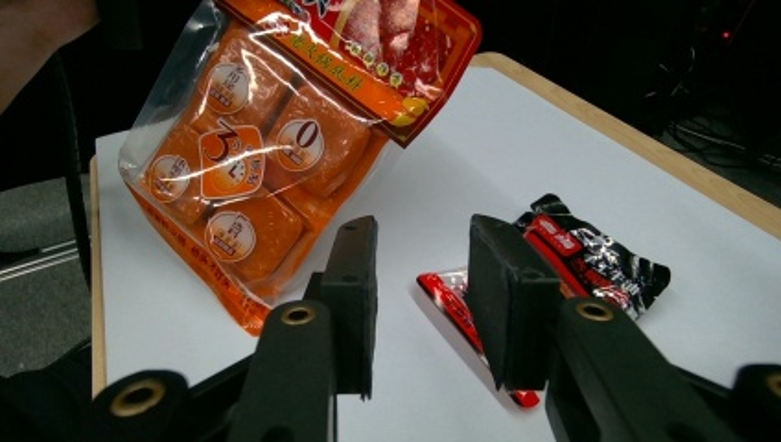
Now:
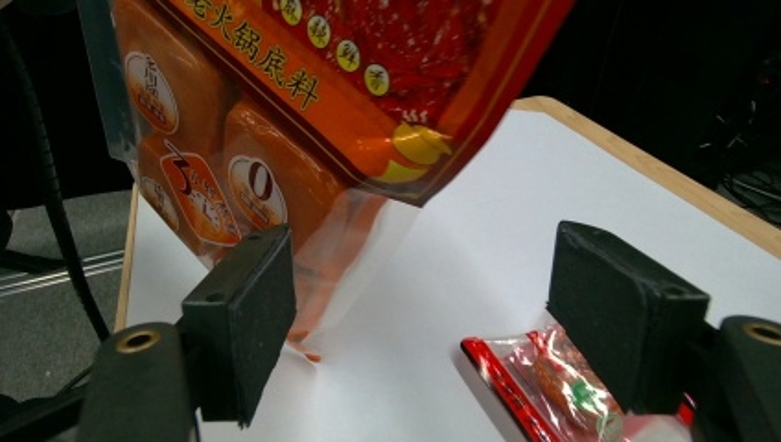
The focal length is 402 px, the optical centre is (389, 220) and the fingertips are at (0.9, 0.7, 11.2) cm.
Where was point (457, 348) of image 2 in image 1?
[414, 283]
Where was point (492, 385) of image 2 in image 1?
[445, 310]
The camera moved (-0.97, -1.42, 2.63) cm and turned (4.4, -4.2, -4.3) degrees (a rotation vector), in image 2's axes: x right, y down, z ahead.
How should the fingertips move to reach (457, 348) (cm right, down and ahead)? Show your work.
Match in image 1: (414, 283)
Lens distortion: small
With the camera's turn undone = (414, 283) rotated by (-4.4, 4.2, 4.3) degrees = (438, 318)
Shift in y = 318 - 348 = -30 px
Pixels from centre = 318 - 220 = 98 px
Depth = (focal length · move down - pixels from centre · move ahead) / shift = (402 · (-1.42) - 98 · 2.63) / (-30) = (-570.84 - 257.74) / (-30) = -828.58 / (-30) = 27.6 cm
Right of the camera = (x - centre x) · depth / focal length = (457 - 389) · 27.6 / 402 = 4.7 cm
Down from the camera = (y - centre y) · depth / focal length = (348 - 220) · 27.6 / 402 = 8.8 cm
From the fingertips = (right, down, depth) - fingertips = (4.7, 8.8, 27.6) - (0.9, 0.7, 11.2) = (3.8, 8.1, 16.4) cm
Between the fingers? no
